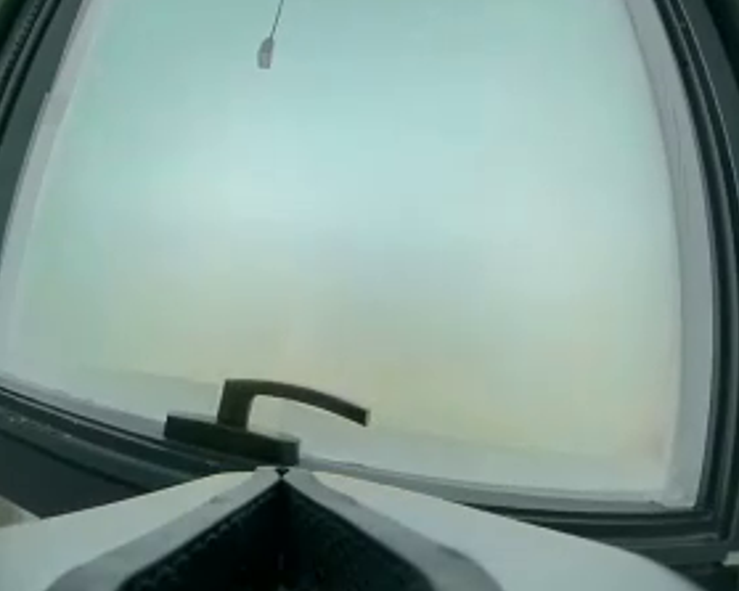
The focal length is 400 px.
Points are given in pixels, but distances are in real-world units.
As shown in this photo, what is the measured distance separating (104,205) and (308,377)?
0.30 m

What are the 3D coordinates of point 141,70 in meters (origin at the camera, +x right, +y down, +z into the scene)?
(-0.279, -0.290, 0.406)

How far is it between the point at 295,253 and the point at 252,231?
0.05 m

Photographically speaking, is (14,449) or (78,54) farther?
(78,54)

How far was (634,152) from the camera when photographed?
0.34 metres

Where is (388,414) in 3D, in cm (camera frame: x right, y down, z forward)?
(1.6, 9.5, 31.7)

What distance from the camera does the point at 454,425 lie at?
31.4 centimetres

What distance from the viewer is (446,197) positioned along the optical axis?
349 mm

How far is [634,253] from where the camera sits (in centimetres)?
32.9

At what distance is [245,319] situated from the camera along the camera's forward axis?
33.9 cm

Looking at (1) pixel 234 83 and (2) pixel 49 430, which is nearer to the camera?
(2) pixel 49 430

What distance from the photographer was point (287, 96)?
14.97 inches

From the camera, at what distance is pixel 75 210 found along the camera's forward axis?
0.38 m

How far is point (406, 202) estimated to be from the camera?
13.79 inches

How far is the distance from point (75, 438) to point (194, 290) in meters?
0.17

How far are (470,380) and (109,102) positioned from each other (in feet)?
1.69
